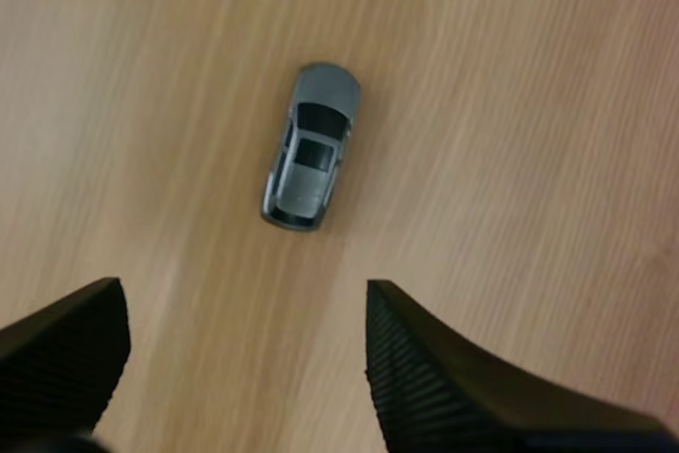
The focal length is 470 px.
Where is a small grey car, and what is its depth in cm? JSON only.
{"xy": [311, 146], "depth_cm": 17.6}
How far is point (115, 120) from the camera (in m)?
0.19
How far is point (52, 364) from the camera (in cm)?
8.3
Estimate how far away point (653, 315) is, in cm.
21.6
